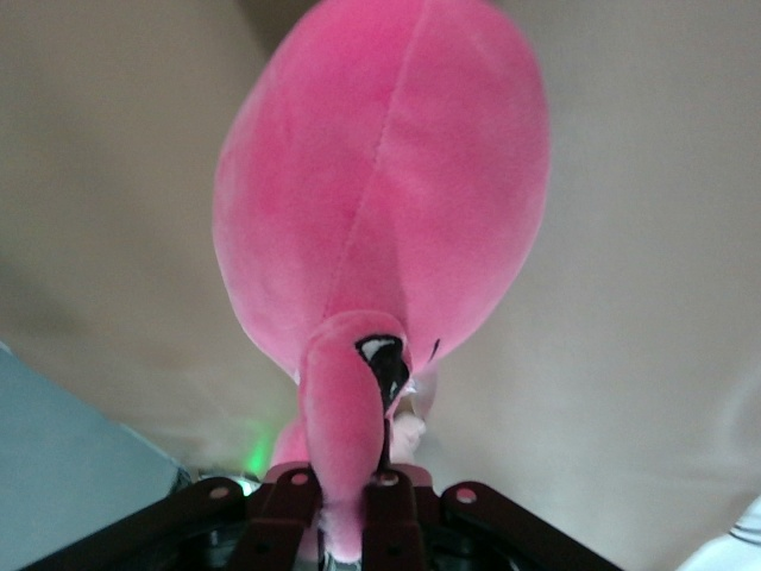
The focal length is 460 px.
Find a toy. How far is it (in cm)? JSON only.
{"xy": [384, 161], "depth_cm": 14.4}
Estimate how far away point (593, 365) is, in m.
0.49
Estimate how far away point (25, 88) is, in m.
0.35
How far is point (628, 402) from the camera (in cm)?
54.0
